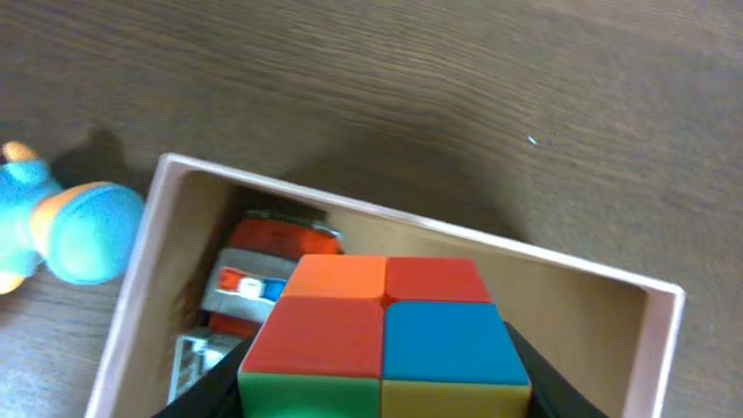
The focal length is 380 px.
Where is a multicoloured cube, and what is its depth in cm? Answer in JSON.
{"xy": [383, 344], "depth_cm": 7.2}
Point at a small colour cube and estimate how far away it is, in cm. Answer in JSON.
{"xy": [424, 279], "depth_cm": 9.4}
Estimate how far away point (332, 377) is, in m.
0.064
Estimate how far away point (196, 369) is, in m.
0.148
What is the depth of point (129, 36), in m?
0.235
